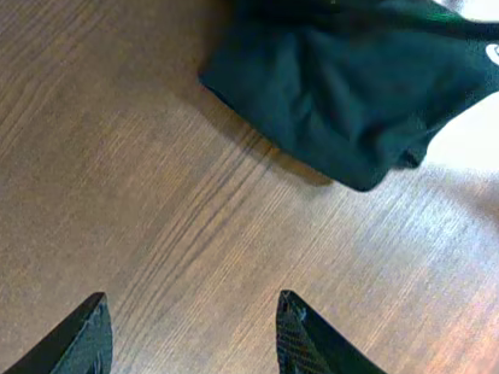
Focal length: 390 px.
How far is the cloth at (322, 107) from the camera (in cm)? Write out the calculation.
Physical span ≈ 12.3 cm
Edges: (302, 161), (357, 18)
Apparent span = √((357 − 302)² + (161 − 18)²) = 153 px
Distance from the camera = focal length × physical span ÷ apparent span = 390 × 12.3 ÷ 153 = 31.4 cm
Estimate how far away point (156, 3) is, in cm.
28.8
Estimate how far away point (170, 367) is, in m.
0.308
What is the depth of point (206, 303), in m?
0.310
